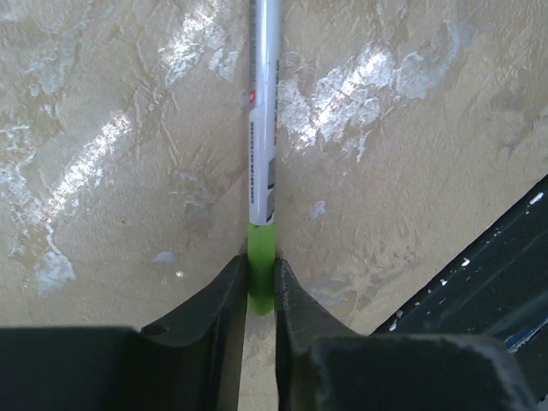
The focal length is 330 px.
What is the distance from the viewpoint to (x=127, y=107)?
123 mm

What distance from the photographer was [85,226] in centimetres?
13.7

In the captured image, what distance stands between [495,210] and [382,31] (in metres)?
0.097

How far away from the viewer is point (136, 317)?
0.507 feet

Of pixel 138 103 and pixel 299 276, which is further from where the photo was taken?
pixel 299 276

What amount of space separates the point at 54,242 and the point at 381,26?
0.156 meters

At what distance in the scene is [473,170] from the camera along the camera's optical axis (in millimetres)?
147

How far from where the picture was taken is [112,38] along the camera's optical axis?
0.376 ft

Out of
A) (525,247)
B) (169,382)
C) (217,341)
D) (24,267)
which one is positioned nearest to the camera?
(169,382)

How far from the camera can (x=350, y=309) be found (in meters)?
0.166

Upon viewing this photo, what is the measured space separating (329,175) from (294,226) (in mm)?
27

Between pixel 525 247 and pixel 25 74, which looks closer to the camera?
pixel 25 74

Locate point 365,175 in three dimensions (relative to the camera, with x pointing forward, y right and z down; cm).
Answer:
(14.3, 3.7, -1.4)

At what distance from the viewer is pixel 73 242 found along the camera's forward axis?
13.9cm

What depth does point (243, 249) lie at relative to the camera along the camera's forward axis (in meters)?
0.149

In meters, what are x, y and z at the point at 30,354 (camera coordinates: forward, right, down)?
(0.035, -0.026, 0.015)

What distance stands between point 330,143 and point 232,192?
0.045 m

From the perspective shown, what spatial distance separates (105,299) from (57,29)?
10.8cm

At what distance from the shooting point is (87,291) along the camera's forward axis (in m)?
0.147

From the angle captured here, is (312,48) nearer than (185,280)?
Yes

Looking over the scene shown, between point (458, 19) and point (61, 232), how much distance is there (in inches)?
7.01

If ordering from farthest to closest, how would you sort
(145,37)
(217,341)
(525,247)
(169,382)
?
(525,247)
(145,37)
(217,341)
(169,382)

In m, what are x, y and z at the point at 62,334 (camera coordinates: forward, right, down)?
(0.036, -0.023, 0.014)
